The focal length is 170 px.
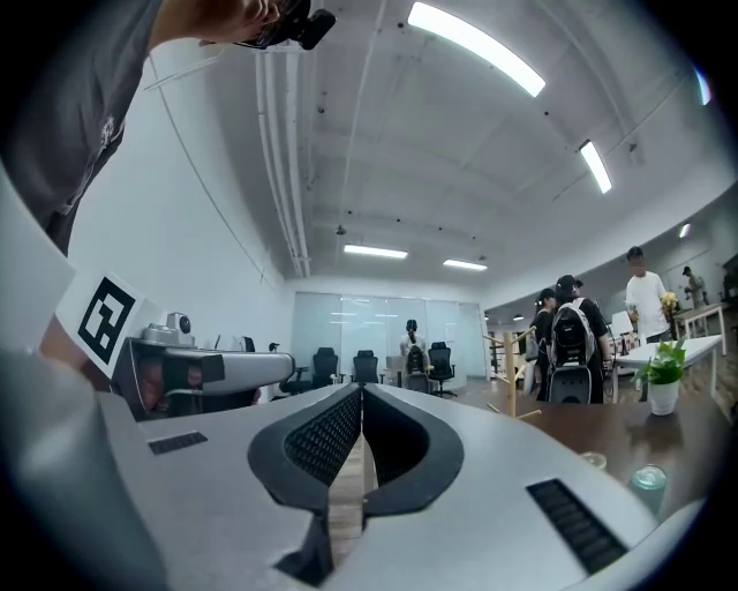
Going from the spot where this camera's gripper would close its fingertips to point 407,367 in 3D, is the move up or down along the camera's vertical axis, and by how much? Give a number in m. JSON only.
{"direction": "down", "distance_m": 0.955}

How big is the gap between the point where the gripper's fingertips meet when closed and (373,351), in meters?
3.683

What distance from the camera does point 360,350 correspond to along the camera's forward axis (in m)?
3.595

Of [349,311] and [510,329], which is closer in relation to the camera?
[349,311]

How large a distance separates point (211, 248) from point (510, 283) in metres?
5.854

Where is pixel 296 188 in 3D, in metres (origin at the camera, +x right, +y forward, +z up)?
(-0.753, 1.657, 1.182)

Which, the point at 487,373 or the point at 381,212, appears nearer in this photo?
the point at 381,212

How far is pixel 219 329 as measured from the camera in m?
1.359

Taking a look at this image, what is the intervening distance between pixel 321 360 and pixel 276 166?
10.398 feet

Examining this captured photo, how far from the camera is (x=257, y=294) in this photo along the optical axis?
7.425ft

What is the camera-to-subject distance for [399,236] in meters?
3.825

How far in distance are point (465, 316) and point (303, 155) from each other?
5.066 meters

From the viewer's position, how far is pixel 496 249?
405.6 cm

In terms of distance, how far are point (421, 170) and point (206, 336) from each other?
11.367 ft

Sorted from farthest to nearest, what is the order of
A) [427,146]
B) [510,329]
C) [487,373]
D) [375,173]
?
[510,329] → [487,373] → [375,173] → [427,146]

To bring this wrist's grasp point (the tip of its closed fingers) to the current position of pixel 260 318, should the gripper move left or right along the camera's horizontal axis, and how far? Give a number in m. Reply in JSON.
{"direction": "left", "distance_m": 1.581}

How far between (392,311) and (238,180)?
3.712 meters

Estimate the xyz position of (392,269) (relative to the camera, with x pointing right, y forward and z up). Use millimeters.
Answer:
(690, 4425, 703)

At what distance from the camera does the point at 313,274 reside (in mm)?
3928

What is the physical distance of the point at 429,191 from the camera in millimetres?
2733

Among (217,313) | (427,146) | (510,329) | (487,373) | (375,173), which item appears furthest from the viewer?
(510,329)

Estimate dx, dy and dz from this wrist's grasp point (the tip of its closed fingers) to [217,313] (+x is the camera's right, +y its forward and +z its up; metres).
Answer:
(-1.373, 1.224, -0.101)

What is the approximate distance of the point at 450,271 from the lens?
4822 mm

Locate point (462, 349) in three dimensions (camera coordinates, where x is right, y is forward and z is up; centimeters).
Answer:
(258.8, 419.6, -139.7)

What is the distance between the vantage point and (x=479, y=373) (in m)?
4.119

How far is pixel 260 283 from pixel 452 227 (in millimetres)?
4021

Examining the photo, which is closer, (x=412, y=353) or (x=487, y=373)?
(x=412, y=353)
